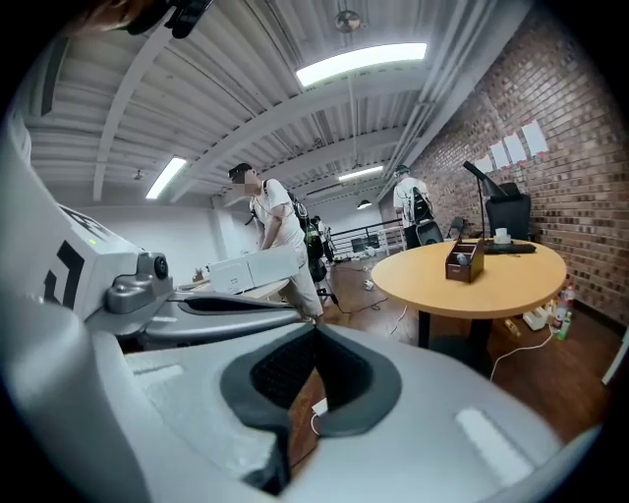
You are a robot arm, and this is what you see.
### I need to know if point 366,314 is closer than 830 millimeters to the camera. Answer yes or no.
No

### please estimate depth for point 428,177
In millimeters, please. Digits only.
2839

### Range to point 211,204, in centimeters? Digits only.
391.6

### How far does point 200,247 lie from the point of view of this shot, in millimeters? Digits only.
3384

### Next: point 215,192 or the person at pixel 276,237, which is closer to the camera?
person at pixel 276,237

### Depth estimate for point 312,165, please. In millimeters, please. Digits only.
3252

